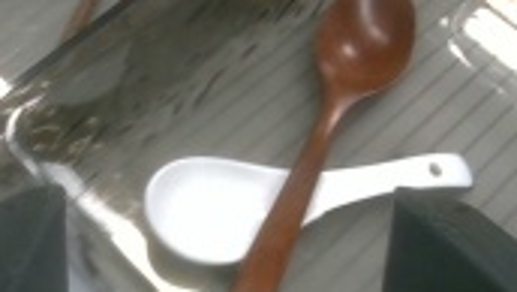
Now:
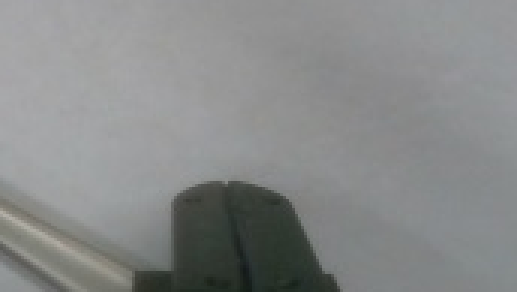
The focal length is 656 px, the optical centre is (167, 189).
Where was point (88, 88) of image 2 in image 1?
out of view
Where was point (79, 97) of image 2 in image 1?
out of view
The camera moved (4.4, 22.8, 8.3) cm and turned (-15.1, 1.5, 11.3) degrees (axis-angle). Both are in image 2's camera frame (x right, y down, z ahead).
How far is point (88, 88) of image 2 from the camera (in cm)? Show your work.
Match in image 1: out of view, so can't triangulate
Depth by eye ≈ 12.4 cm
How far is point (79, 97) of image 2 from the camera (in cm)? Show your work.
Match in image 1: out of view, so can't triangulate
Depth by eye ≈ 12.3 cm
